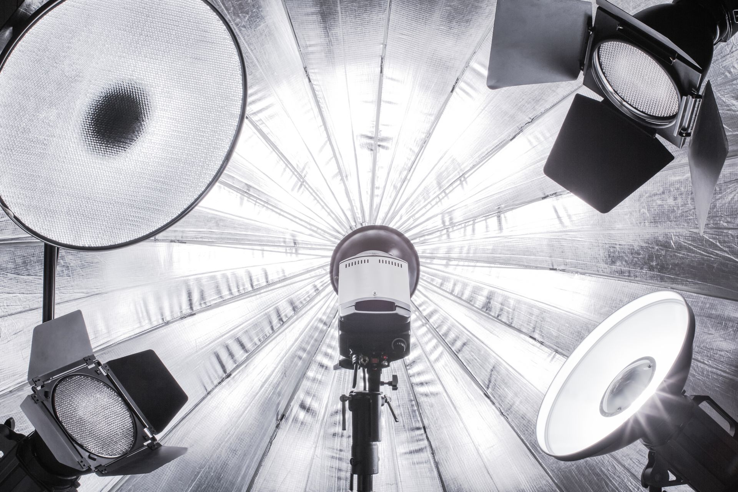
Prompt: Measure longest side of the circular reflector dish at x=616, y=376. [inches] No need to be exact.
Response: 17 in

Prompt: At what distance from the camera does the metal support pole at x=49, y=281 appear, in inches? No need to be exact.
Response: 36 in

